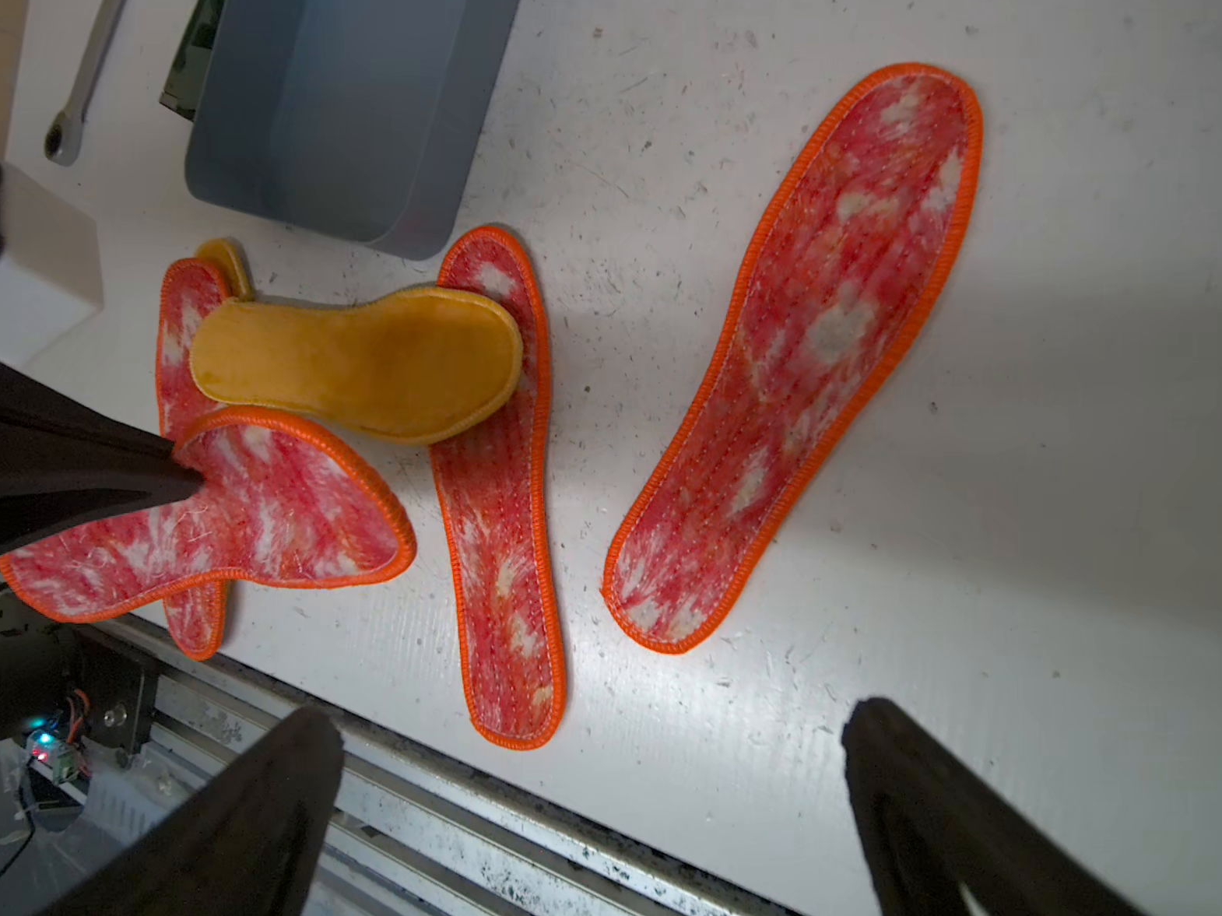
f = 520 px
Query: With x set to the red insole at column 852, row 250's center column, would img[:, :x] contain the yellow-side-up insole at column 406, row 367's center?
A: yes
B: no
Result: A
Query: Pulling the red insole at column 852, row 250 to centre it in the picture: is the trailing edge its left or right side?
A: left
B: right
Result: B
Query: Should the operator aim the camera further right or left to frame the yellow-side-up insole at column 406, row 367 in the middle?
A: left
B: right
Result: A
